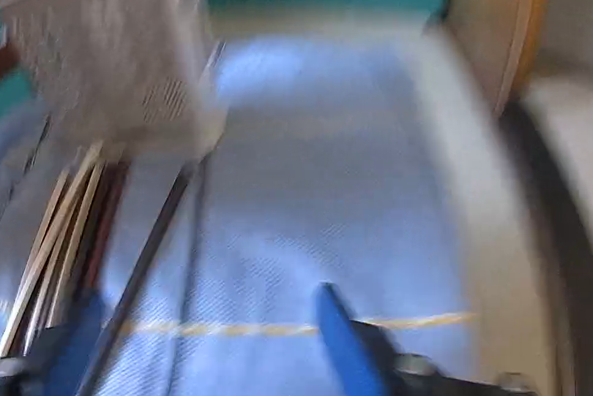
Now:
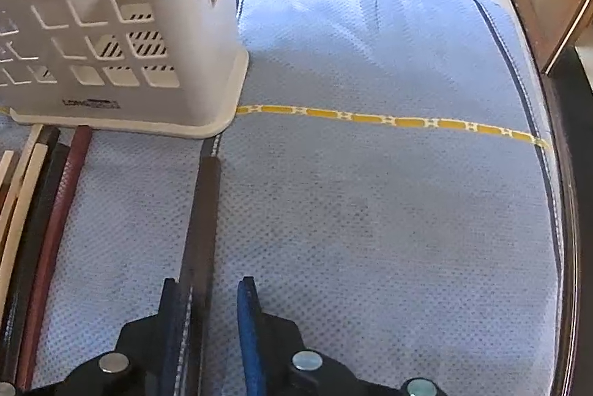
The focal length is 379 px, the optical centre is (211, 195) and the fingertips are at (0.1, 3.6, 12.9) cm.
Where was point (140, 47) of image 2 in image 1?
[164, 97]
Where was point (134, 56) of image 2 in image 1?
[161, 102]
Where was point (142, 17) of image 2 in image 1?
[166, 79]
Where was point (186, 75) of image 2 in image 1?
[190, 111]
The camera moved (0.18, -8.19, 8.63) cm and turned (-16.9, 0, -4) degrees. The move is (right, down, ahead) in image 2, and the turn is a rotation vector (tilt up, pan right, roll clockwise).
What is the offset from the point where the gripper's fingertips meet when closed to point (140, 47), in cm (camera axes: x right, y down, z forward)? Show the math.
Match in image 1: (164, 97)
Lens distortion: small
With the camera's turn undone = (164, 97) rotated by (16.9, 0, 4) degrees = (170, -40)
Parallax in y = -40 − 47 = -87 px
Pixels from centre = -40 − 195 = -235 px
Depth = (focal length × move down − pixels from centre × move ahead) ÷ parallax = (379 × (-8.19) − (-235) × 8.63) ÷ (-87) = (-3104.01 − (-2028.05)) ÷ (-87) = -1075.96 ÷ (-87) = 12.4 cm
Right of the camera ≈ -2.5 cm
Down from the camera ≈ -5.1 cm
Offset = (right, down, depth) − fingertips = (-2.5, -5.1, 12.4) − (0.1, 3.6, 12.9) = (-2.6, -8.7, -0.5) cm
Between the fingers? no
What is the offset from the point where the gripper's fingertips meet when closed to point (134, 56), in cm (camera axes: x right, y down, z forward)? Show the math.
Match in image 1: (161, 102)
Lens distortion: small
With the camera's turn undone = (161, 102) rotated by (16.9, 0, 4) degrees = (166, -34)
Parallax in y = -34 − 56 = -90 px
Pixels from centre = -34 − 195 = -229 px
Depth = (focal length × move down − pixels from centre × move ahead) ÷ parallax = (379 × (-8.19) − (-229) × 8.63) ÷ (-90) = (-3104.01 − (-1976.27)) ÷ (-90) = -1127.74 ÷ (-90) = 12.5 cm
Right of the camera ≈ -2.7 cm
Down from the camera ≈ -4.9 cm
Offset = (right, down, depth) − fingertips = (-2.7, -4.9, 12.5) − (0.1, 3.6, 12.9) = (-2.8, -8.5, -0.4) cm
Between the fingers? no
